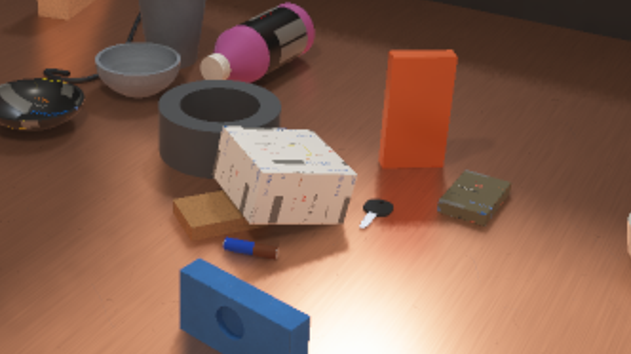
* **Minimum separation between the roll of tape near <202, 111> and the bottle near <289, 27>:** 2 inches
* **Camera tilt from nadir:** 61°
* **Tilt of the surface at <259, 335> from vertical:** 0°
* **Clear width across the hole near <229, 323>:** 1 inch
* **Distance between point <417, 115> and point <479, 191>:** 4 inches
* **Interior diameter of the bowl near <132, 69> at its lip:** 3 inches
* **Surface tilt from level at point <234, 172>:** 78°
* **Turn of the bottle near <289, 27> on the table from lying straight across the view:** 58°
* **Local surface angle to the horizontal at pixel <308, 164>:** 12°
